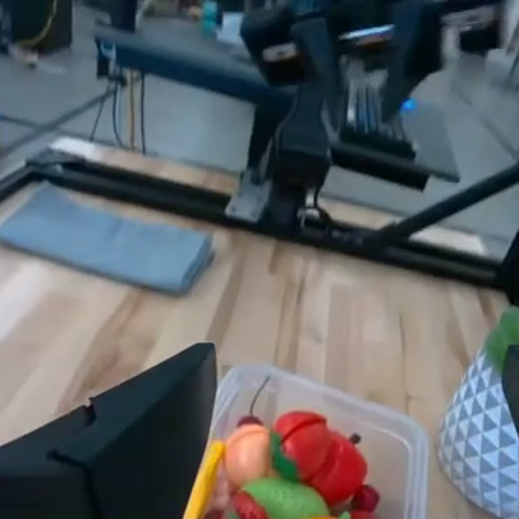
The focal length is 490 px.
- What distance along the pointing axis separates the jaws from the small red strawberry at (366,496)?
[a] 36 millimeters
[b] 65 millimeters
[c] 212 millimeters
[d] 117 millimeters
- [c] 212 millimeters
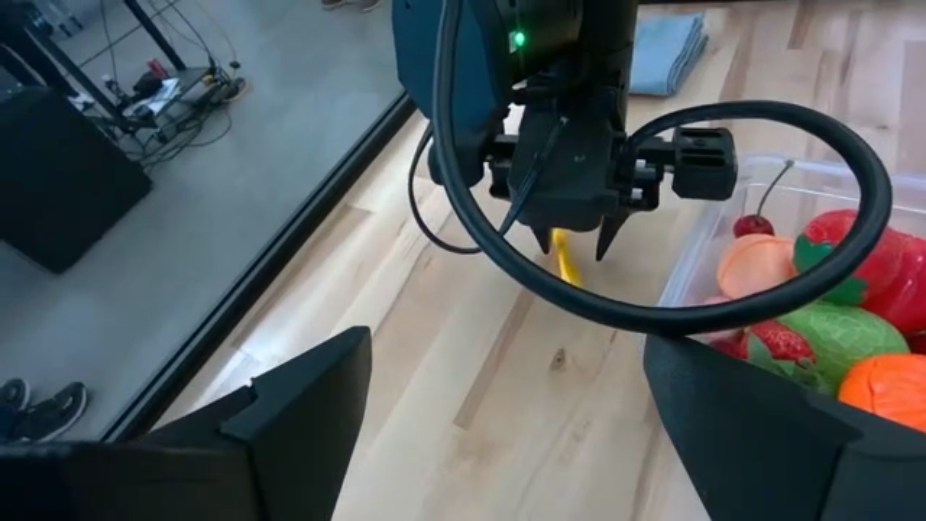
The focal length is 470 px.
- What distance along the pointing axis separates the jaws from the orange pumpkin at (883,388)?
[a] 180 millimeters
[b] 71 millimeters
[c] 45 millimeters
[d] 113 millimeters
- [b] 71 millimeters
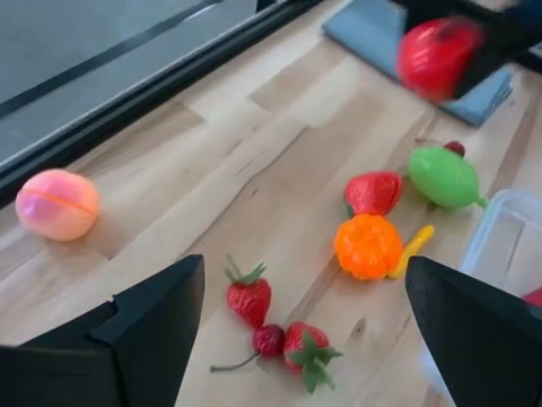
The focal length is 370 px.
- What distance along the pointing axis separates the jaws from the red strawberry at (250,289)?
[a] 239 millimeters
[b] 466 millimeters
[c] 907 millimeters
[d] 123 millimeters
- [d] 123 millimeters
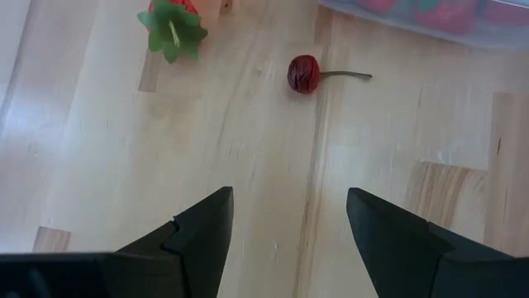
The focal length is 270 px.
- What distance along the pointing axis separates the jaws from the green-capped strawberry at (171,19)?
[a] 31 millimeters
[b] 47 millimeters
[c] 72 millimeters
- [c] 72 millimeters
